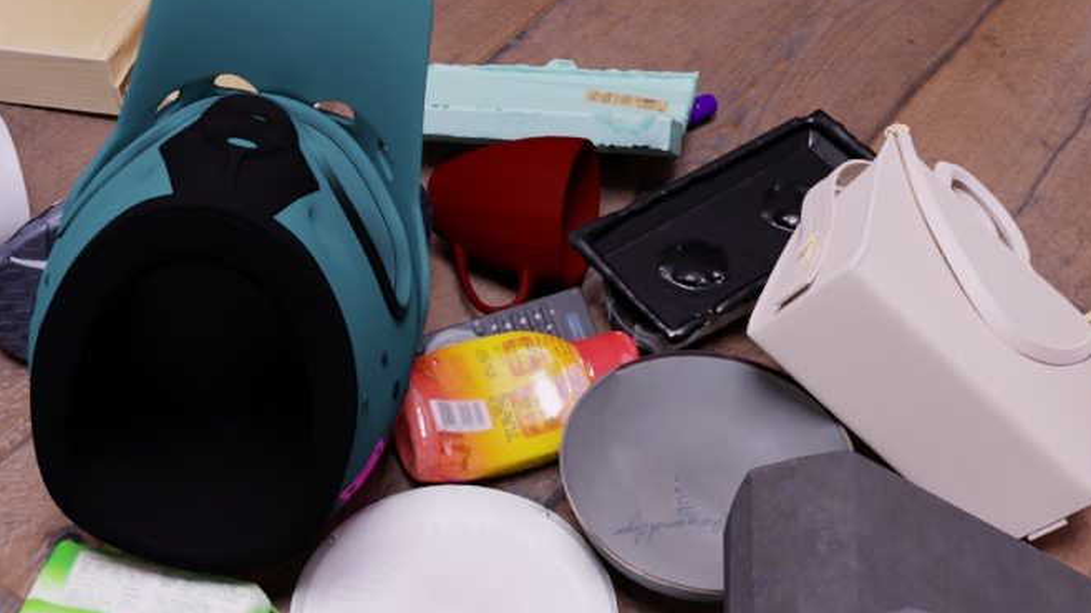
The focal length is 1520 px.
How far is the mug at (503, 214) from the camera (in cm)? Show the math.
Endpoints: (504, 141), (504, 308)
Physical span ≈ 9.6 cm
Apparent span = 308 - 141 = 167 px
Distance from the camera = focal length * physical span / apparent span = 1520 * 9.6 / 167 = 87.4 cm
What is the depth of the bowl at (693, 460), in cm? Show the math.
Endpoints: (776, 371), (608, 563)
Physical span ≈ 12.7 cm
Apparent span = sqrt((776 - 608)^2 + (563 - 371)^2) = 255 px
Distance from the camera = focal length * physical span / apparent span = 1520 * 12.7 / 255 = 75.7 cm
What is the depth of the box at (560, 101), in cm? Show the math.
Endpoints: (425, 93), (692, 112)
Physical span ≈ 16.7 cm
Apparent span = sqrt((692 - 425)^2 + (112 - 93)^2) = 268 px
Distance from the camera = focal length * physical span / apparent span = 1520 * 16.7 / 268 = 94.7 cm
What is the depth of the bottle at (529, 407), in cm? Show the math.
Endpoints: (400, 413), (638, 356)
Physical span ≈ 12.8 cm
Apparent span = sqrt((638 - 400)^2 + (413 - 356)^2) = 245 px
Distance from the camera = focal length * physical span / apparent span = 1520 * 12.8 / 245 = 79.4 cm
